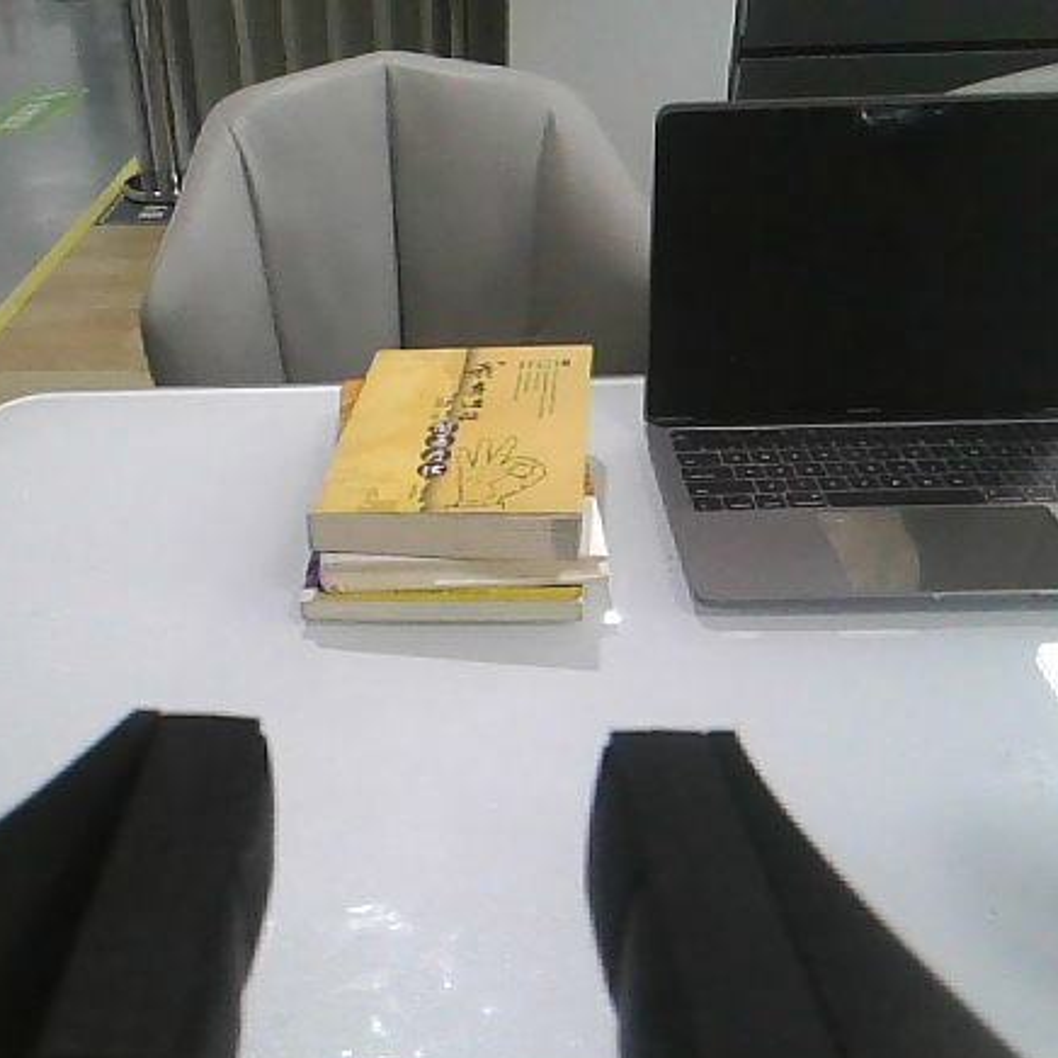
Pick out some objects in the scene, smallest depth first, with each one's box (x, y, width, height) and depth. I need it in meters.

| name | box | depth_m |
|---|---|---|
| yellow book | [308, 345, 284, 216] | 0.671 |
| gray armchair | [141, 53, 507, 333] | 1.110 |

